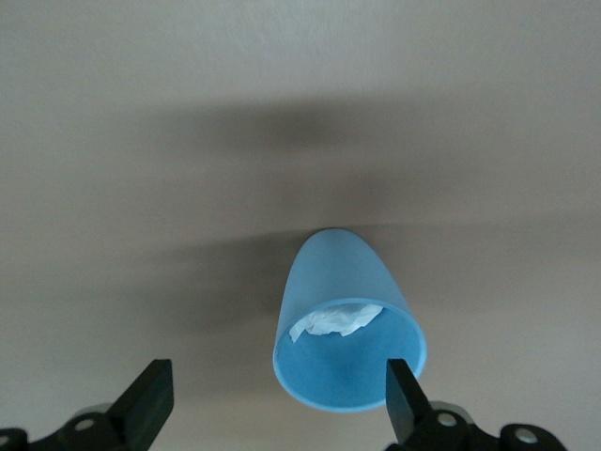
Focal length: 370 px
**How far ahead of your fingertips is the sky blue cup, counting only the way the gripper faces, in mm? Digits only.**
60

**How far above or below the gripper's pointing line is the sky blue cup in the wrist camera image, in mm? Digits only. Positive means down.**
+32

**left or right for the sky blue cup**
right

